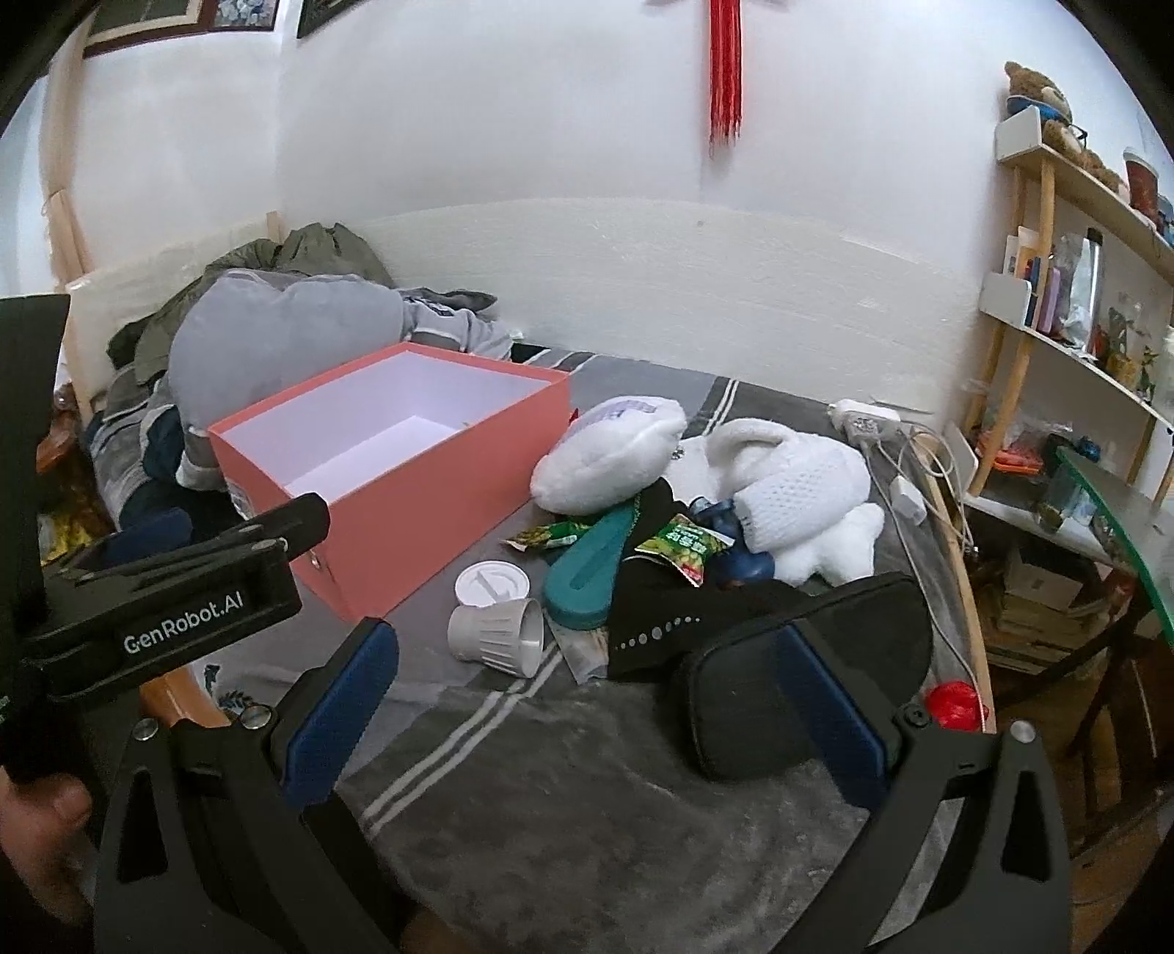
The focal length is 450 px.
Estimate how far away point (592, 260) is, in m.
0.864
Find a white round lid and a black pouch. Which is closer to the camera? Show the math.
White round lid: at (491, 583), depth ~ 37.4 cm
Black pouch: at (740, 700), depth ~ 23.9 cm
Compare the depths: 23.9 < 37.4
Closer: black pouch
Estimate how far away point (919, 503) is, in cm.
48.0
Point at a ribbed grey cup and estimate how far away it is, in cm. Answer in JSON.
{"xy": [499, 635], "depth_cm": 29.8}
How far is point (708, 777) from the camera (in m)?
0.238
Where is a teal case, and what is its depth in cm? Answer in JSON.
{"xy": [591, 577], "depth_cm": 36.1}
